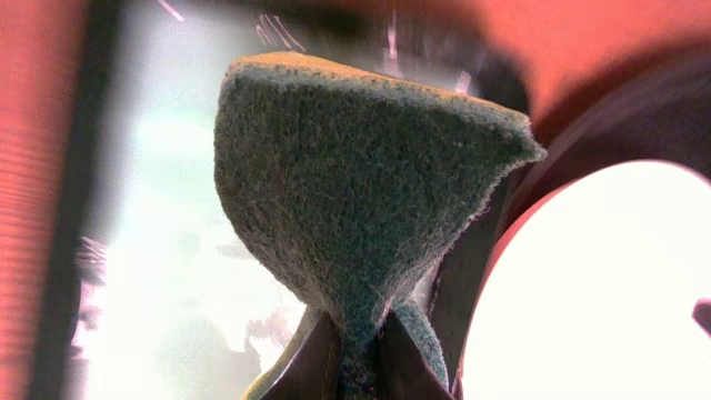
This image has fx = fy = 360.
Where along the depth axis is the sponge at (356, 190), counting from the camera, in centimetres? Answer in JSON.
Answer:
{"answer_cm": 7.4}
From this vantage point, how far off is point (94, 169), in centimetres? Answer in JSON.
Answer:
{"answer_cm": 15.3}
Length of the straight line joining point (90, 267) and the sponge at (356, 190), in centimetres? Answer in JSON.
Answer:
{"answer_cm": 15.1}
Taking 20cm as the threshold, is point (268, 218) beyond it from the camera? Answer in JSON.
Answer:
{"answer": false}
